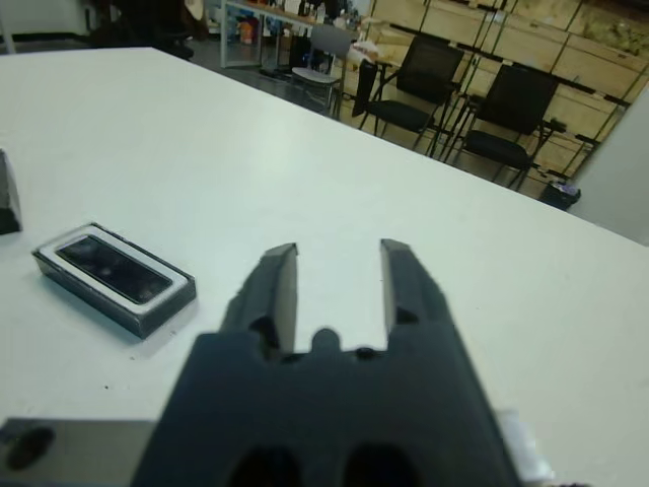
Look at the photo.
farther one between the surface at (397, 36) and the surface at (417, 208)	the surface at (397, 36)
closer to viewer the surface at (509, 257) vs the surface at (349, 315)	the surface at (349, 315)
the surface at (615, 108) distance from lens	1.89 m
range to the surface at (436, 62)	2.13 m
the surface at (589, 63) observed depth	1.85 m
